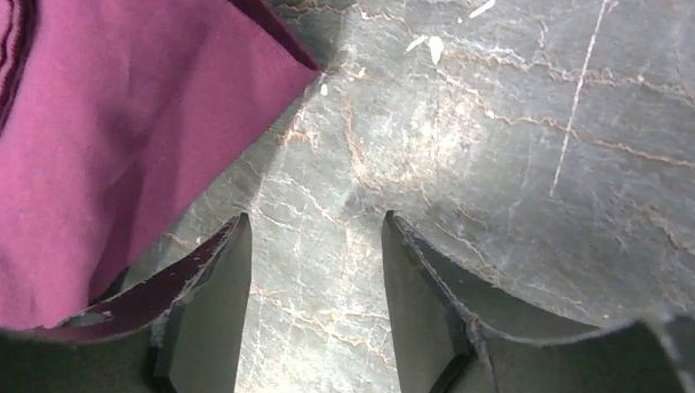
Given pixel column 489, row 304 and pixel column 384, row 390, return the one farther from the camera.
A. pixel column 489, row 304
B. pixel column 384, row 390
-> B.
Given pixel column 582, row 318 and pixel column 241, row 139, return the one farther from the camera.
A. pixel column 241, row 139
B. pixel column 582, row 318
-> A.
Given pixel column 284, row 363 and pixel column 215, row 136, return the one farther from the camera.
A. pixel column 284, row 363
B. pixel column 215, row 136
-> A.
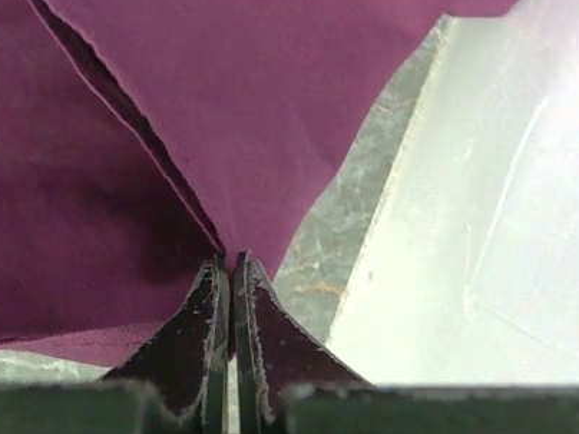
Given pixel column 476, row 268 and pixel column 179, row 354, return the one farther from the camera.
A. pixel column 179, row 354
B. pixel column 476, row 268
-> B.
Given pixel column 389, row 225 and pixel column 23, row 129, return the one farther from the camera.
A. pixel column 23, row 129
B. pixel column 389, row 225
-> B.
Given pixel column 563, row 66 and pixel column 371, row 297, return the one farther from the camera.
A. pixel column 371, row 297
B. pixel column 563, row 66
-> A.
